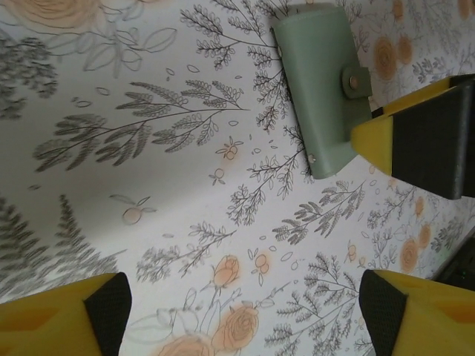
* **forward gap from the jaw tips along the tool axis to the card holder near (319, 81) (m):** 0.13
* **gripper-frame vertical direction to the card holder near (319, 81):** up
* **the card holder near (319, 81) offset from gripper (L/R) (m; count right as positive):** 0.05
